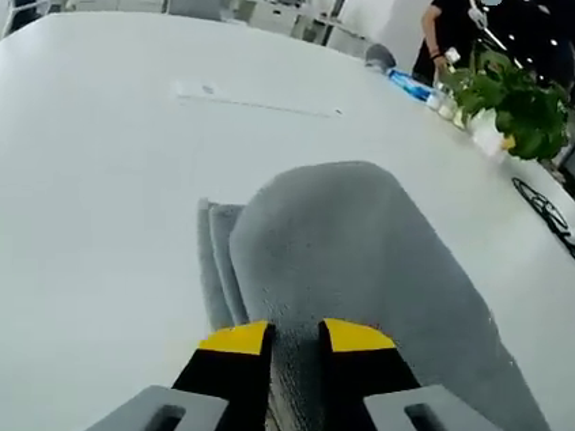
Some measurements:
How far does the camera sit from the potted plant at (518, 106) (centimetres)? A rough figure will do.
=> Close to 52 cm.
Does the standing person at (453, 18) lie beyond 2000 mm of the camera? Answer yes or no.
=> no
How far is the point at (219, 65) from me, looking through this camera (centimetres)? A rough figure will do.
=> I'd estimate 43 cm.
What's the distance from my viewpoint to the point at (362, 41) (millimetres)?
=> It's roughly 3007 mm from the lens.
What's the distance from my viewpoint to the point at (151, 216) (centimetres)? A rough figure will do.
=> That's 18 cm.
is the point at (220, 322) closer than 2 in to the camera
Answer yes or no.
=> no
